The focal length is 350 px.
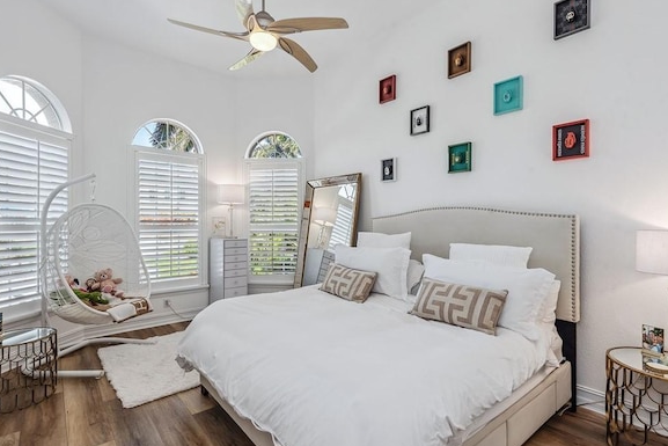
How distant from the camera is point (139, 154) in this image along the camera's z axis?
162 inches

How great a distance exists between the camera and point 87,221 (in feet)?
10.9

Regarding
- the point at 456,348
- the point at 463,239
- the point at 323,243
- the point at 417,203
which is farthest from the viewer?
the point at 323,243

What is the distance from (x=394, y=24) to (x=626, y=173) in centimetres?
253

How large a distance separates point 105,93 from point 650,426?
5.30 metres

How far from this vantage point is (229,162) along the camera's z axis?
4768 mm

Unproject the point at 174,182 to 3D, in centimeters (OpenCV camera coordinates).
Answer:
(-201, -51, 435)

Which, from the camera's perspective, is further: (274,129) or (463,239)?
(274,129)

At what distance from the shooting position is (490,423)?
1.65m

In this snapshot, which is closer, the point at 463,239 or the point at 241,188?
the point at 463,239

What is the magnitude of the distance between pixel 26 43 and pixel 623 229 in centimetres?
489

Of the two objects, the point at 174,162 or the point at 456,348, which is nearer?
the point at 456,348

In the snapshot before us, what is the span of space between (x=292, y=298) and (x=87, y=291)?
202 cm

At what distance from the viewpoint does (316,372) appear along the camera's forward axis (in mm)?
1443

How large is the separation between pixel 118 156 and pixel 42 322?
1.93m

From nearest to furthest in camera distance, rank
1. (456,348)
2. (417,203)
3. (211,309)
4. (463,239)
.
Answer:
(456,348)
(211,309)
(463,239)
(417,203)

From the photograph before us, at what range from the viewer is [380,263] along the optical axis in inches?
113

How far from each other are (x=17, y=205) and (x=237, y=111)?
2722mm

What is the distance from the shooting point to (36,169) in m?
3.13

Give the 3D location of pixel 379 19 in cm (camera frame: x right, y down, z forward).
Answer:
(45, -202, 350)

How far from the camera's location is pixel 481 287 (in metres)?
2.18

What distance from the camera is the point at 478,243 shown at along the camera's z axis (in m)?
2.76

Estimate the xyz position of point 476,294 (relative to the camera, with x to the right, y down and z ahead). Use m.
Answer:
(0.85, 0.43, 2.10)
